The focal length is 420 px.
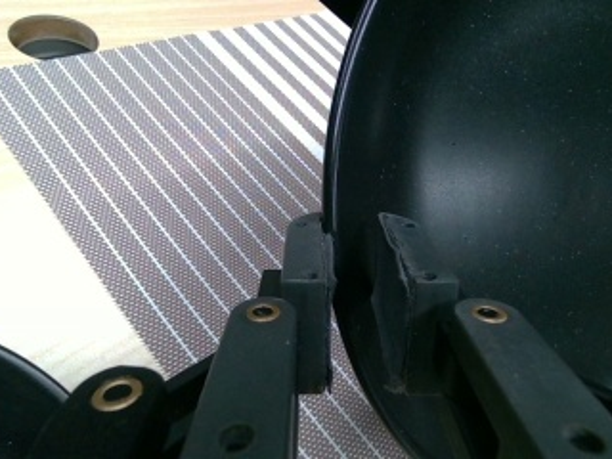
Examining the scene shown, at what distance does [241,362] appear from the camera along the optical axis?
0.196 ft

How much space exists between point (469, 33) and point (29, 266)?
19.7 cm

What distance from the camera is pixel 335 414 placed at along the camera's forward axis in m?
0.186

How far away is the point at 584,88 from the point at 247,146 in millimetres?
183

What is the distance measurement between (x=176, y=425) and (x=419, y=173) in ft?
0.340

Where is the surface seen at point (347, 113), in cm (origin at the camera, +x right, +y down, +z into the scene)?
(1.1, -3.1, 10.9)

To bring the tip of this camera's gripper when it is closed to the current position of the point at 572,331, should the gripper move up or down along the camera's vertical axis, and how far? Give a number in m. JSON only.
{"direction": "down", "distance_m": 0.033}

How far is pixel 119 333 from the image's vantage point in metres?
0.179

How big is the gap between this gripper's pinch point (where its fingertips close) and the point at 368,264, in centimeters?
0.5

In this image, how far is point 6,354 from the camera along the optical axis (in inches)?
5.06

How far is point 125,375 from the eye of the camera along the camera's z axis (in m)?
0.061

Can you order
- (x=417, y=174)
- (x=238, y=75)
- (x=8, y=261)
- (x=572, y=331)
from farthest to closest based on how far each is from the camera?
(x=238, y=75) → (x=8, y=261) → (x=572, y=331) → (x=417, y=174)

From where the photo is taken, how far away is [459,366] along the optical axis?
0.068 m

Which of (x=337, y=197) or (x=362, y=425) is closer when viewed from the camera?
(x=337, y=197)

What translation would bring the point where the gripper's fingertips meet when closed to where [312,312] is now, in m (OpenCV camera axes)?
(-0.012, 0.009, -0.034)

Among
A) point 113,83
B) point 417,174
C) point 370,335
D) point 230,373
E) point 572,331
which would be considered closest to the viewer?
point 230,373

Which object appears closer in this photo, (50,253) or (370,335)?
(370,335)

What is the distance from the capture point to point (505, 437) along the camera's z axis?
0.051 meters

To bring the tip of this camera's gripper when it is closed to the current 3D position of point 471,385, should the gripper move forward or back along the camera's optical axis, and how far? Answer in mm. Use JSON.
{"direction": "back", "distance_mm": 51}

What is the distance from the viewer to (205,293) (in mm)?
201

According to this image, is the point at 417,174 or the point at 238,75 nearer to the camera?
the point at 417,174

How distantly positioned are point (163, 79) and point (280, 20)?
14.4 centimetres

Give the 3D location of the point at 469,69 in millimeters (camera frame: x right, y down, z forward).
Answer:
(52, -51, 130)

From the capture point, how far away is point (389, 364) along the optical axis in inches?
3.47

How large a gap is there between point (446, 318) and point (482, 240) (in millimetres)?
82

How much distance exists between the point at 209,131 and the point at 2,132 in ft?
0.355

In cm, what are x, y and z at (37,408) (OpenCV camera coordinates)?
(-8.2, 5.5, 12.7)
